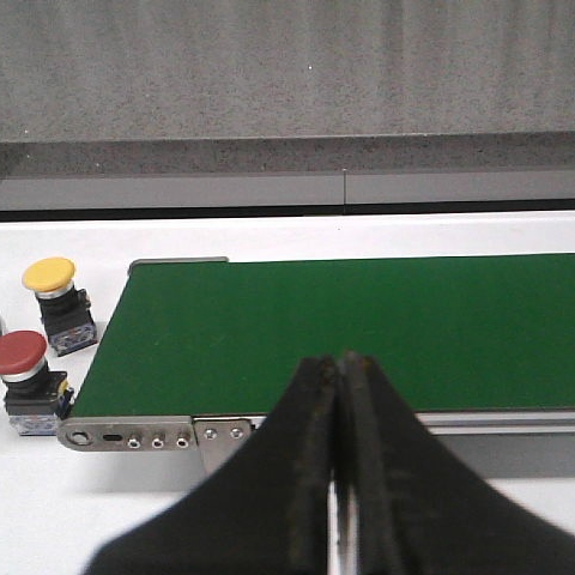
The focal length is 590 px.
Input: Width of the domed yellow-orange button at (x=50, y=274) please. Measure in centimeters. Round it.
Output: Approximately 4 centimeters.
Input: distance from camera to the domed yellow-orange button at (x=50, y=274) (centimeters)? Round it.
Output: Approximately 45 centimeters.
Input: Please give distance of the domed yellow-orange button at (x=50, y=274) from the red button at (x=16, y=352). Measure in centimeters. Round it.
Output: Approximately 8 centimeters.
